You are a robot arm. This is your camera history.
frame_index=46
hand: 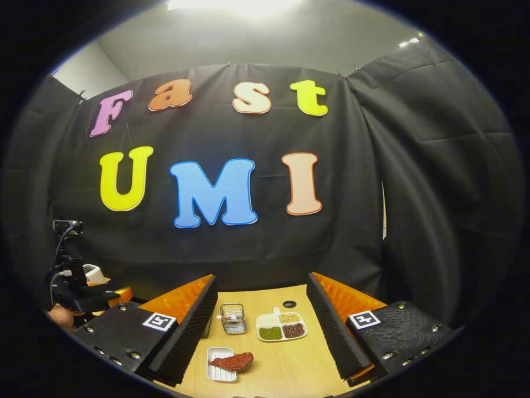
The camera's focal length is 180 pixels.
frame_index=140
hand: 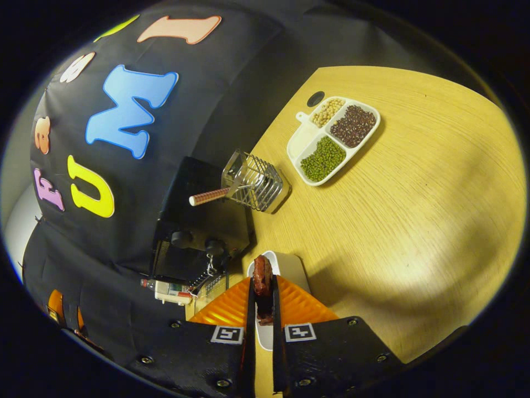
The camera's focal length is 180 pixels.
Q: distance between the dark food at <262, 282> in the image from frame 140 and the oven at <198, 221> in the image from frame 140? 206 millimetres.
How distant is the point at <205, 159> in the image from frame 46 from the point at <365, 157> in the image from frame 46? 726 millimetres.
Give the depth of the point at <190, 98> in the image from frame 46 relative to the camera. 657 millimetres.
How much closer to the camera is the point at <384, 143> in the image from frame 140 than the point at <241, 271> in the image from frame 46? 519 millimetres.
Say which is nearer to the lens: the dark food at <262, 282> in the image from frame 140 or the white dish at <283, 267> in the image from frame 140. The dark food.
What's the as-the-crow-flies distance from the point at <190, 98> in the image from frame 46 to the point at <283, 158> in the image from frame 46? 556 millimetres.
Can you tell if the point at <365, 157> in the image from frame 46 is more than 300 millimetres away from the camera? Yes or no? Yes.
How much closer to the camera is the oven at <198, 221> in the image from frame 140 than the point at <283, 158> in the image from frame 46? 450 millimetres.
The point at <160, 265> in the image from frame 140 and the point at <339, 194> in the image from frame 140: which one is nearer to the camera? The point at <339, 194> in the image from frame 140.
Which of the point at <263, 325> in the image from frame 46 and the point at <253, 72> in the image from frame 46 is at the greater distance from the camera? The point at <253, 72> in the image from frame 46.
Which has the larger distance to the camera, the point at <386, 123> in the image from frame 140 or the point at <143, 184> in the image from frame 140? The point at <143, 184> in the image from frame 140.
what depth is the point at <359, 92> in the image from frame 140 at 203 millimetres.
